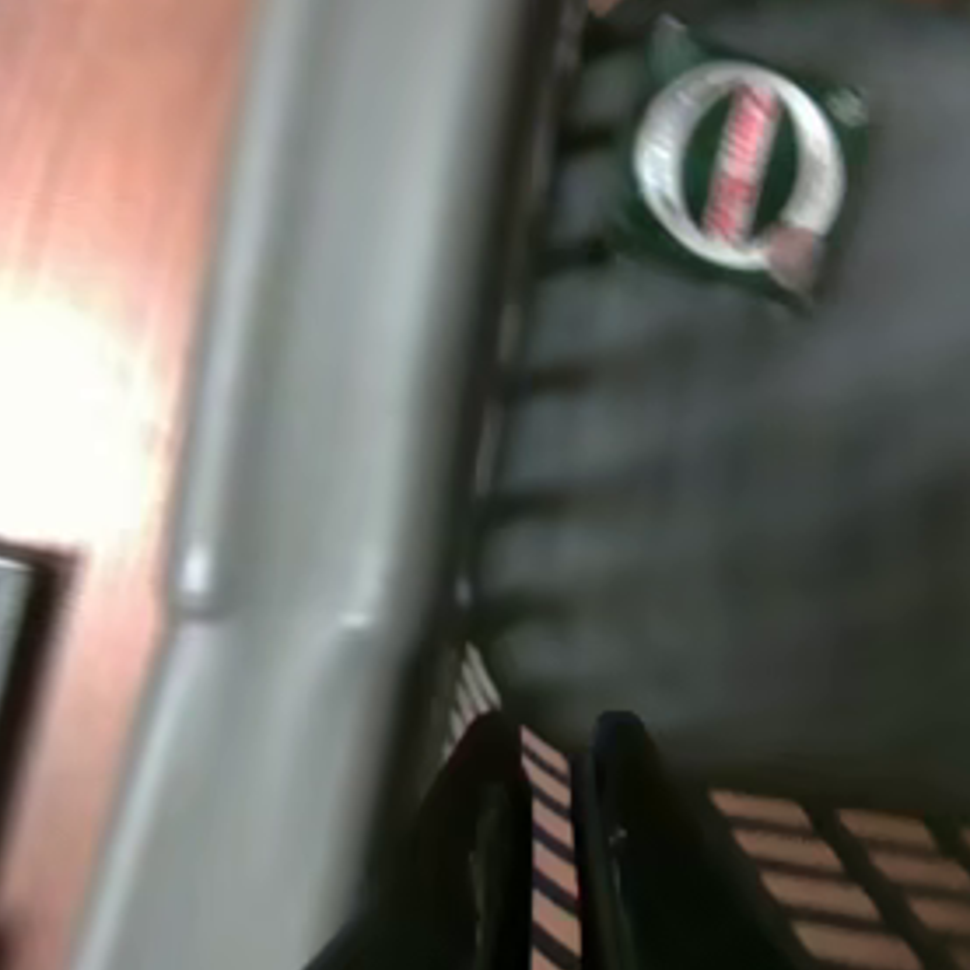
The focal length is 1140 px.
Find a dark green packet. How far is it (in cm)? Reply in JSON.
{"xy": [747, 152], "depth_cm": 30.5}
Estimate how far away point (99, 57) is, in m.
0.337
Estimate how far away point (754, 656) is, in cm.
31.6
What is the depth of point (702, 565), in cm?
31.5
